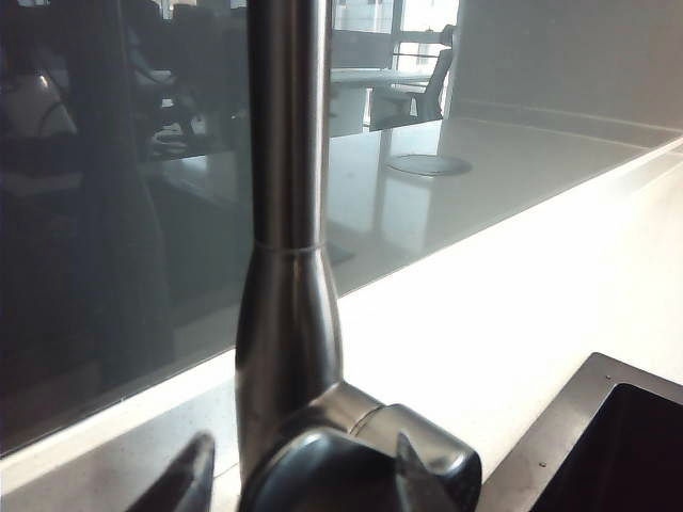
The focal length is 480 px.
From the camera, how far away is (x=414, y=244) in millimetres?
368

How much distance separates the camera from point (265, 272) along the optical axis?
16.5 centimetres

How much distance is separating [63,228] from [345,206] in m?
0.156

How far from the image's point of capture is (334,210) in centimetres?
29.1

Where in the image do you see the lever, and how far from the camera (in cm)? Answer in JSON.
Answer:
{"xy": [363, 460], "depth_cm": 10.2}

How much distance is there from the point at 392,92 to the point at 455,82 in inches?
2.81

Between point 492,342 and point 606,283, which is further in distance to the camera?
point 606,283

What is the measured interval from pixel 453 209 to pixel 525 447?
0.634 feet

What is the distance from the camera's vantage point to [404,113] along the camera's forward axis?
311 millimetres

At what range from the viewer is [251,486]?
84mm

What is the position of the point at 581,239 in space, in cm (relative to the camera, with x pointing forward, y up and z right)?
(58.3, 2.1, 27.6)

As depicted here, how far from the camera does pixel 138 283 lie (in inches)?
8.24

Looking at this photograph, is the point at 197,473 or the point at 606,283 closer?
the point at 197,473

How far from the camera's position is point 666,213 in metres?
0.692

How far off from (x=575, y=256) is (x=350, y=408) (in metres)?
0.438

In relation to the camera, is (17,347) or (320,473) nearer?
(320,473)

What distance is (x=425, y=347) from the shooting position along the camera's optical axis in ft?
1.179

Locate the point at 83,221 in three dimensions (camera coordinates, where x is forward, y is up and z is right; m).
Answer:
(0.185, 0.014, -0.102)

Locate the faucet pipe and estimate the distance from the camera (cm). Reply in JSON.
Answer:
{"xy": [286, 213], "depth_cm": 15.5}
